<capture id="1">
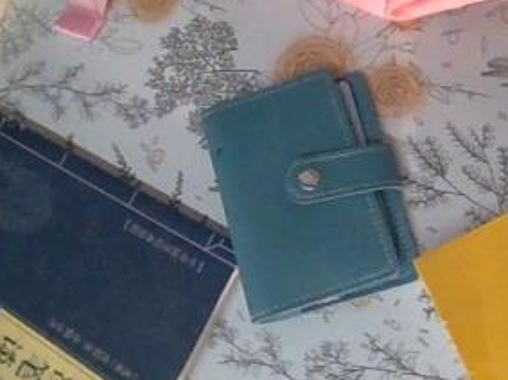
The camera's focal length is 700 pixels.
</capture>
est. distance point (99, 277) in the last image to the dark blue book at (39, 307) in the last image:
0.036 metres
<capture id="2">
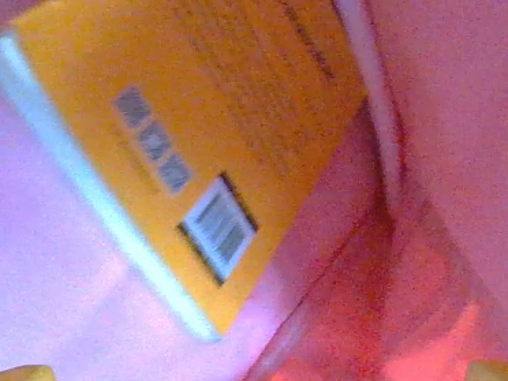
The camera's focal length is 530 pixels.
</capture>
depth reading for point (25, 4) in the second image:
0.163 metres
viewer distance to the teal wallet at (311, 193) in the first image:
0.316 metres
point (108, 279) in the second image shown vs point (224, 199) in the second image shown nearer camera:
point (108, 279) in the second image shown
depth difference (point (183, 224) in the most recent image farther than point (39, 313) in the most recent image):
0.032 metres
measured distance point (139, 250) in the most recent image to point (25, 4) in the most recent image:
0.089 metres
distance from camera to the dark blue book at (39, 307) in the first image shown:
0.365 metres
